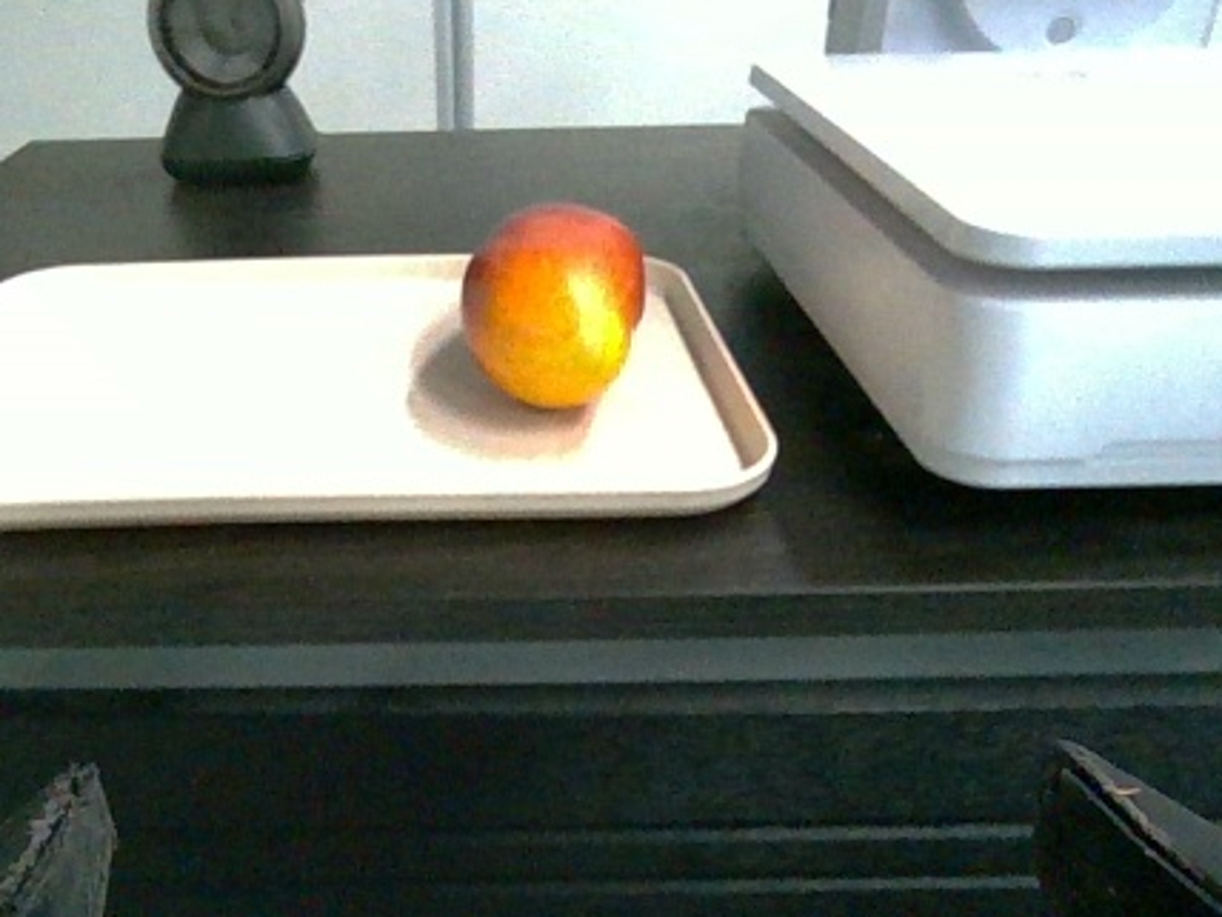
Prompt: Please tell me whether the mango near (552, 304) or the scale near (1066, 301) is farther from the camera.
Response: It's the mango.

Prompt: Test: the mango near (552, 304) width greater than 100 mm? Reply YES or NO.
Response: NO

